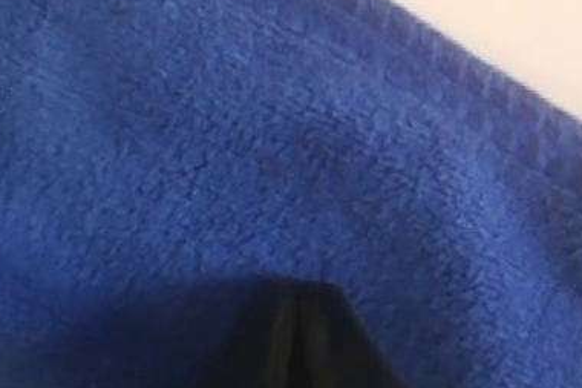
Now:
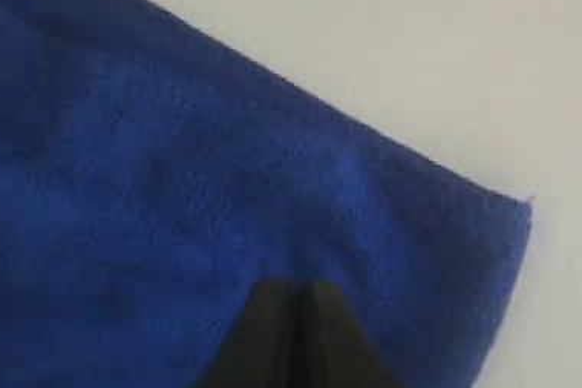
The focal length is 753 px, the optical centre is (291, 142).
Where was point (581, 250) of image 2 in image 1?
out of view
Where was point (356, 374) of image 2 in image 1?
on the gripper
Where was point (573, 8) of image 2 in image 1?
out of view
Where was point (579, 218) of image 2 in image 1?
out of view
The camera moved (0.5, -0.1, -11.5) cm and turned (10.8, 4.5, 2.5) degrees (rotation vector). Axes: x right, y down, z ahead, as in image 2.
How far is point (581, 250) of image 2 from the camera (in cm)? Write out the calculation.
Match in image 1: out of view, so can't triangulate
Depth by eye ≈ 24.4 cm
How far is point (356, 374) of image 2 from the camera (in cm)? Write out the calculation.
Match in image 1: it moves with the camera, so can't triangulate
Depth by eye ≈ 8.8 cm
